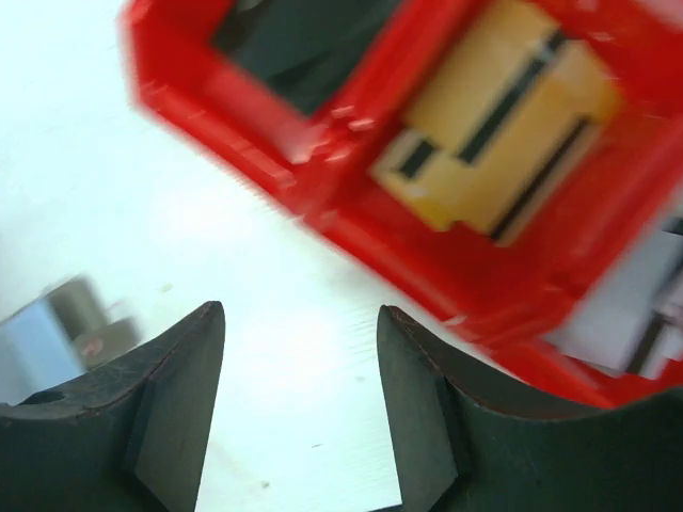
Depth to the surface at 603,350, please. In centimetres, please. 28.0 cm.
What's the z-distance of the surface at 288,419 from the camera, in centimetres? 31.9 cm.
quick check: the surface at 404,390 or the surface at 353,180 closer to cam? The surface at 404,390.
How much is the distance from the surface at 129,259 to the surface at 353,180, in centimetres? 17.2 cm.
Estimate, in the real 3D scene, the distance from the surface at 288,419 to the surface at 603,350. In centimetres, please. 20.2 cm.
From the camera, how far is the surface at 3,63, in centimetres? 30.0 cm.
